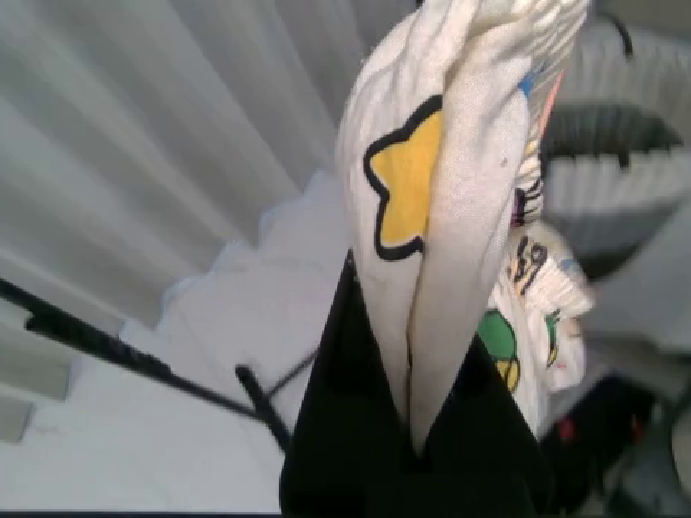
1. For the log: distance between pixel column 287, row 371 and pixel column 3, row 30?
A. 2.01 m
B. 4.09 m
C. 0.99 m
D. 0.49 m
C
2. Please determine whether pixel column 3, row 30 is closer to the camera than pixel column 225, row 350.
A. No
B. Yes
B
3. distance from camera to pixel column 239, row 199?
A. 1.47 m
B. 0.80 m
A
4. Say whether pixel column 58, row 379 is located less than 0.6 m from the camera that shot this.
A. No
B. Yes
A
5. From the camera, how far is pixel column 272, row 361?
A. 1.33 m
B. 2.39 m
A
